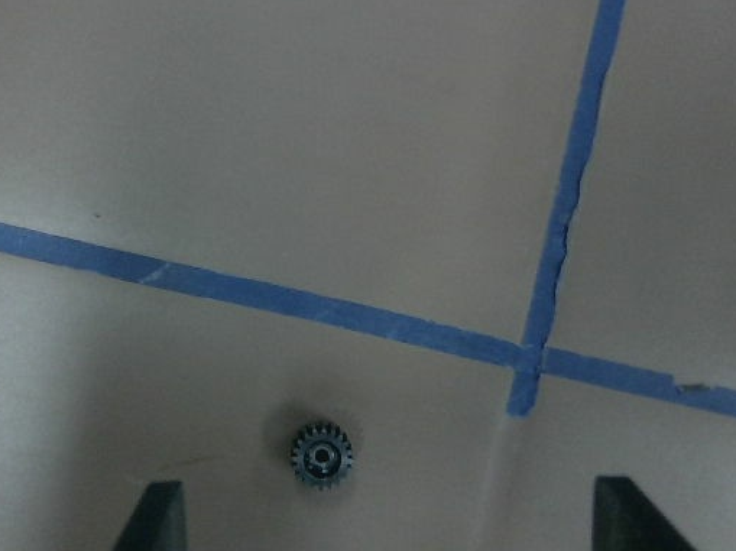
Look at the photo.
1. Verify: width of the toothed gear at pixel (323, 453) > 0.04 m?
no
2. What's the camera's distance to the toothed gear at pixel (323, 453) (m)?
0.237 m
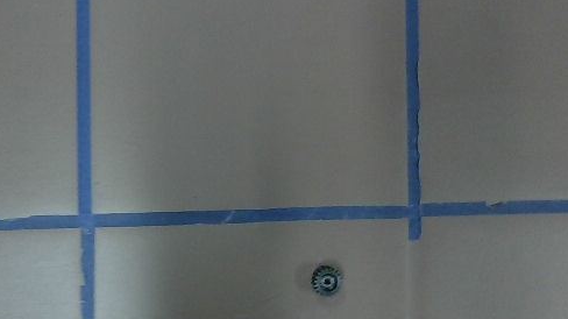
3. What's the camera's distance to the toothed gear at pixel (327, 278) (m)?
0.396 m
